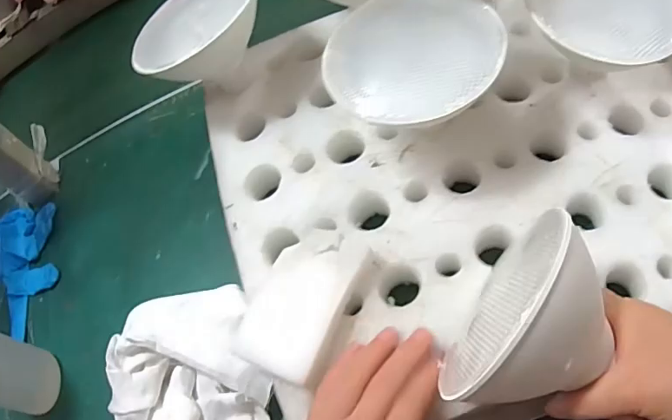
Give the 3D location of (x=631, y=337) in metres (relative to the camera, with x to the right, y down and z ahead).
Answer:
(0.154, 0.065, 0.243)

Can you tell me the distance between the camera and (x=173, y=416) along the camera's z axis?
35.8 cm

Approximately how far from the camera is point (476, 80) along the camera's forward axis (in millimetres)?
309

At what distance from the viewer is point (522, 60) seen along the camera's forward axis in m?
0.417

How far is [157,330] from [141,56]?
0.726 feet

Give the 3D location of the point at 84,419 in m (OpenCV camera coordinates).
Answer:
(-0.235, 0.167, 0.411)

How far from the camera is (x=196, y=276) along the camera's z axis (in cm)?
43.9

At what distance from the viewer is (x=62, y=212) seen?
523 millimetres

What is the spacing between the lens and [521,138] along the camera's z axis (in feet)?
1.254

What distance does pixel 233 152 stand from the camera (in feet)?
1.446

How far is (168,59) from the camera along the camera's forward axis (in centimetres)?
40.7

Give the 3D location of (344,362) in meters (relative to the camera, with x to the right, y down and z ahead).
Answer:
(0.004, 0.094, 0.323)

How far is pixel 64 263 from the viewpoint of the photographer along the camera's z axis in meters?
0.492
